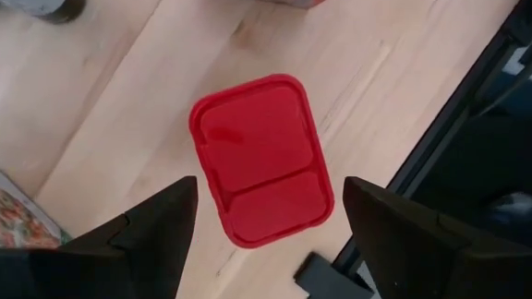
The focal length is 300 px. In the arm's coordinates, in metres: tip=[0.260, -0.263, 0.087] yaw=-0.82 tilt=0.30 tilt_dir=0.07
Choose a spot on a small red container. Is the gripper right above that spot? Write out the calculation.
Small red container: pixel (261, 160)
Where the gripper would land: (264, 184)
Gap right in the picture ≈ -0.001 m
Gap up in the picture ≈ 0.009 m
Picture right, in the arm's axes = (cos(yaw), sin(yaw)) = (cos(-0.82), sin(-0.82)) = (0.682, -0.731)
Picture up, in the arm's axes = (-sin(yaw), cos(yaw)) = (0.731, 0.682)
Move = gap right * picture right + gap up * picture up = -0.001 * (0.682, -0.731) + 0.009 * (0.731, 0.682) = (0.006, 0.007) m
Target = tip + move = (0.260, -0.263) + (0.006, 0.007) = (0.266, -0.256) m
Length of the move = sqrt(0.006^2 + 0.007^2) = 0.009 m
Lined up (within 0.02 m)? 0.009 < 0.02, so yes
